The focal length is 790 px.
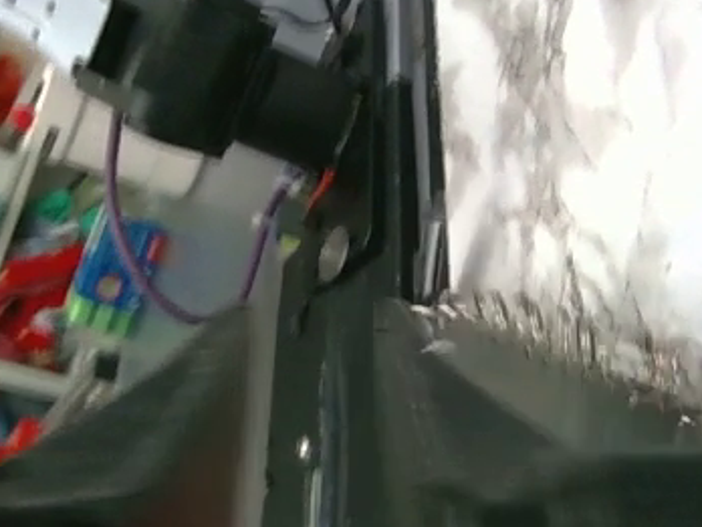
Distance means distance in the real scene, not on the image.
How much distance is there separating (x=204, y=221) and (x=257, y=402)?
0.28 meters

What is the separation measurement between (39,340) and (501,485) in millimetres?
2122

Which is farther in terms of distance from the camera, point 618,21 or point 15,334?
point 15,334

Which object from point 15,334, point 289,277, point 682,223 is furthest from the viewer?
point 15,334

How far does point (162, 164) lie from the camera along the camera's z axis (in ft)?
2.50

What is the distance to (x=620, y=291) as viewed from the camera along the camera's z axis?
249 millimetres

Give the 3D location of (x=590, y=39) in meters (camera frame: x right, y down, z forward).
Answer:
(0.092, -0.086, 0.299)

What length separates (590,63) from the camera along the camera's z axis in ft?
0.97

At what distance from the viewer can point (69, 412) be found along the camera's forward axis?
87.2 centimetres

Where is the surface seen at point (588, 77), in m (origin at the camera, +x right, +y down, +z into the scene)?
(0.089, -0.070, 0.294)

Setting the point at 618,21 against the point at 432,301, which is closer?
the point at 618,21

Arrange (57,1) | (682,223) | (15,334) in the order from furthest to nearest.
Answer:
1. (15,334)
2. (57,1)
3. (682,223)

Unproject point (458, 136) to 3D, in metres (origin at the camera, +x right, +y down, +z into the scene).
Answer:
(0.050, -0.059, 0.366)

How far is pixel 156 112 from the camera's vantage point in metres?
0.39

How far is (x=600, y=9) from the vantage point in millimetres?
298

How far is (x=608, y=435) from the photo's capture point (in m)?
0.23

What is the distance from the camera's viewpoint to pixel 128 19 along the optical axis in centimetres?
39.4

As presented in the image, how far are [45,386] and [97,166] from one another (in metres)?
1.37

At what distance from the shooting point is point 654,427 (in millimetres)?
222

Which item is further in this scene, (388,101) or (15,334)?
(15,334)

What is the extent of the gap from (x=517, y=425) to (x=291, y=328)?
1.231ft

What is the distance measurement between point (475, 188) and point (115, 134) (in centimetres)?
20.5

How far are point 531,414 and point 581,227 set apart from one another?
2.59 inches
